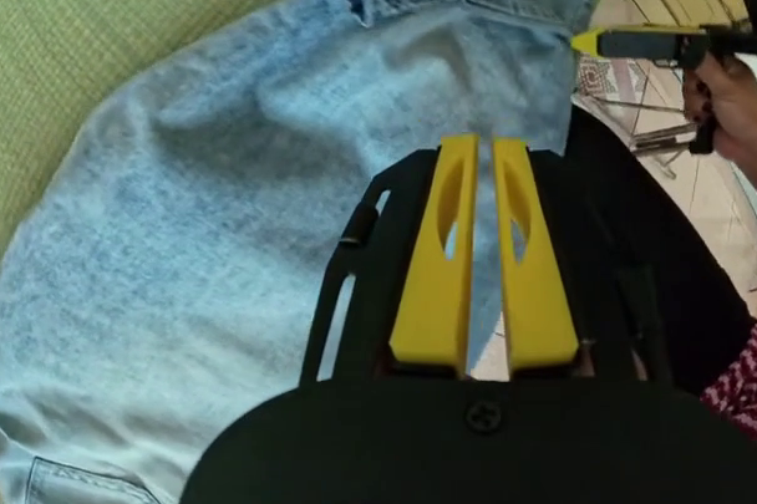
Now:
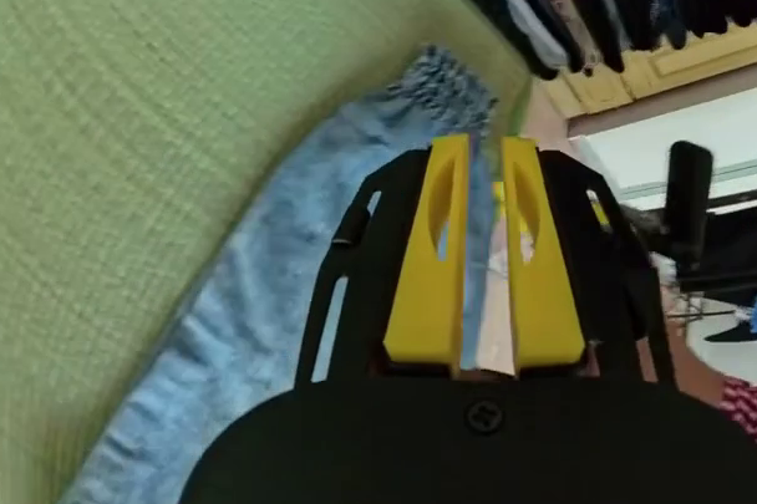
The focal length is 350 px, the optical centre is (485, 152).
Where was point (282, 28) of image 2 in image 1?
out of view
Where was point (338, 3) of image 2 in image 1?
out of view
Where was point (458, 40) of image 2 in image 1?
out of view
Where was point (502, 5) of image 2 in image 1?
out of view
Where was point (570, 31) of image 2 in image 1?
out of view
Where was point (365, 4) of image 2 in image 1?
out of view
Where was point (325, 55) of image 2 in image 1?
out of view
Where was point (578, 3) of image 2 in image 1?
out of view
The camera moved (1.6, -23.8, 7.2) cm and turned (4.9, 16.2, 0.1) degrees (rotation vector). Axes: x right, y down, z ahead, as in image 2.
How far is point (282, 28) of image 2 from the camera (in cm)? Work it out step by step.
Match in image 1: out of view, so can't triangulate
Depth by eye ≈ 24.6 cm
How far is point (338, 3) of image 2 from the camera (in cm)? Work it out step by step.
Match in image 1: out of view, so can't triangulate
Depth by eye ≈ 29.2 cm
